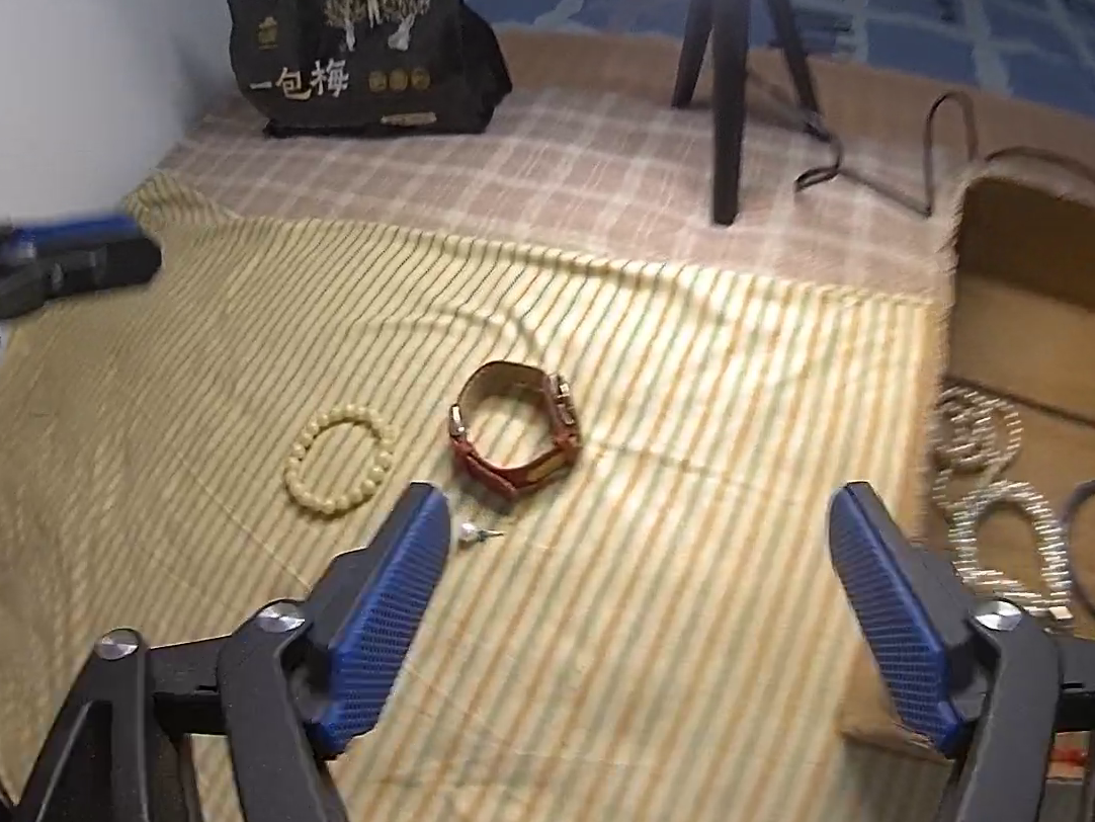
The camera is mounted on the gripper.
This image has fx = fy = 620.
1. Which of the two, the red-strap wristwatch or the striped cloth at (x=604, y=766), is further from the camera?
the red-strap wristwatch
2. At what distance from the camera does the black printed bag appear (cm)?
39.6 cm
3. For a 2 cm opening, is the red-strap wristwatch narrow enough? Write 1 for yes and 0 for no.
0
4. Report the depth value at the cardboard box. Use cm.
28.2 cm
